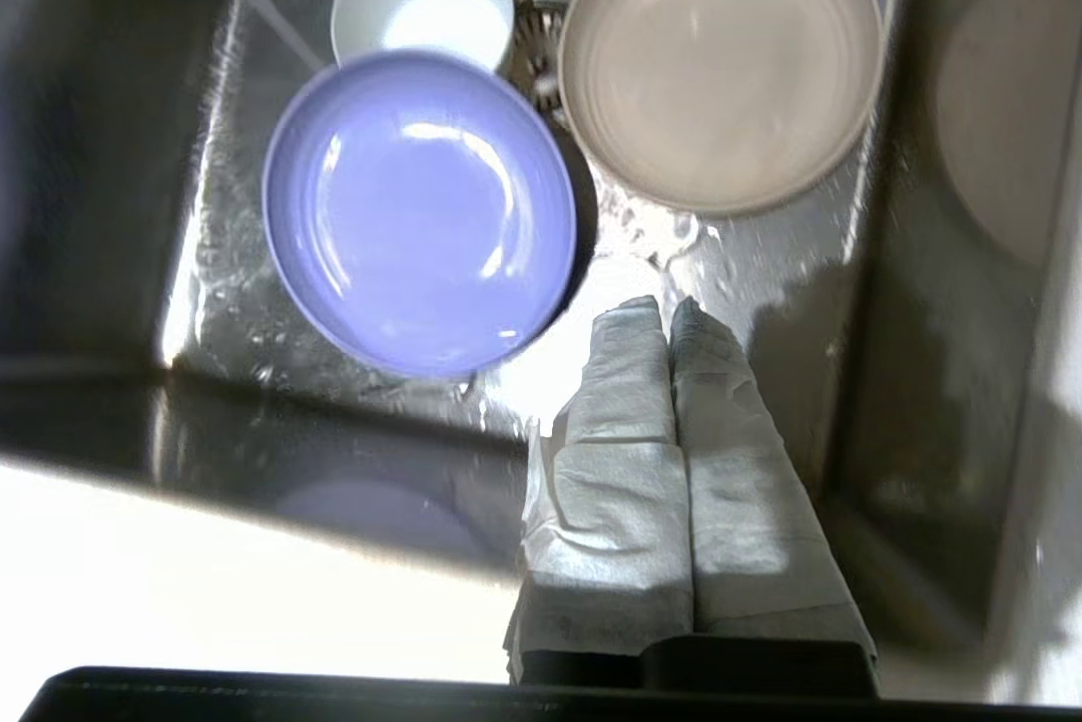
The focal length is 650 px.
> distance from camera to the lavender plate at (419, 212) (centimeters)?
approximately 40.4 centimeters
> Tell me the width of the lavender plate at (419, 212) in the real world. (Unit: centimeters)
approximately 19.4 centimeters
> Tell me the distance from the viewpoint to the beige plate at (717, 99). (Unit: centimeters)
approximately 42.0 centimeters
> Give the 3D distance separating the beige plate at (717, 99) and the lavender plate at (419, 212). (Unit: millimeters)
approximately 205 millimeters
